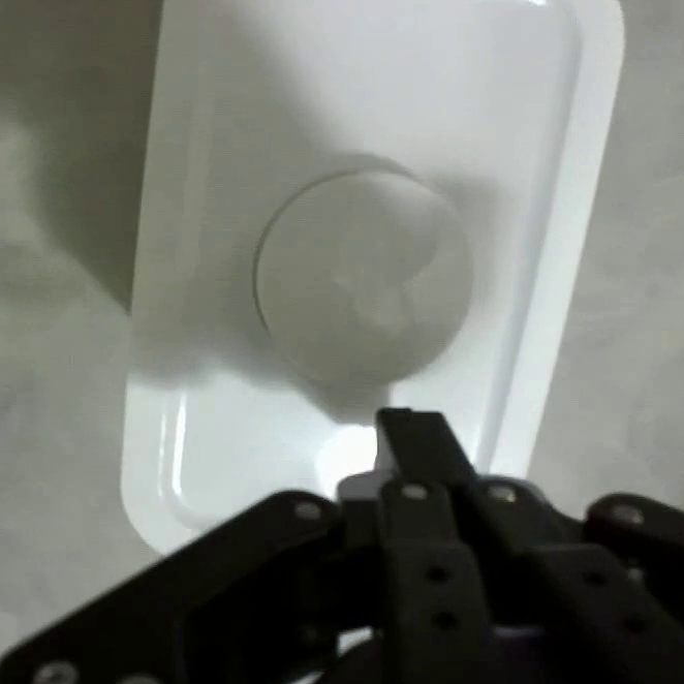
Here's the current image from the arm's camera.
Edge to edge, the round button seen at 366,267 spans 2 inches.
